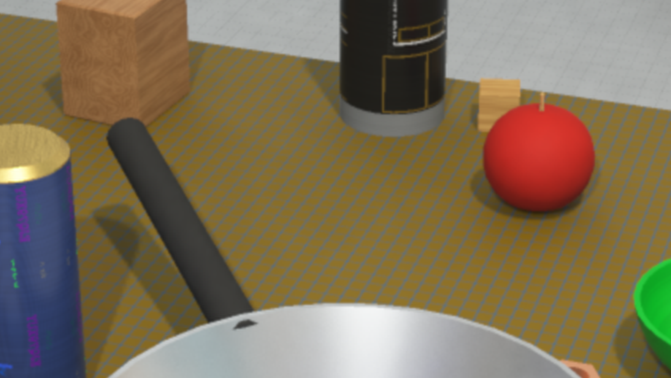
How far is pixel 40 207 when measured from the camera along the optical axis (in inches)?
33.15

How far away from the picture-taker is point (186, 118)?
46.68 inches

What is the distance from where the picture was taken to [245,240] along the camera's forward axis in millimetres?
1049

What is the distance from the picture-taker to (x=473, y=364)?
2.903 ft

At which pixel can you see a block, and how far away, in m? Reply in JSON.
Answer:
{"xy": [124, 46], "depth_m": 1.144}

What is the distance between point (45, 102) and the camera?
1205mm

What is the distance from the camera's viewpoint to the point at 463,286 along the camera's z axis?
1006mm

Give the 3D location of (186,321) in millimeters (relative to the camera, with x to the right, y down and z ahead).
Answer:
(-77, 68, 974)

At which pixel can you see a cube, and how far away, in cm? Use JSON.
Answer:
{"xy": [497, 100], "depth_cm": 116.0}

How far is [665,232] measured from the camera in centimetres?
105.8

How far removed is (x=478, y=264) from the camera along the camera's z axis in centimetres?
102.7
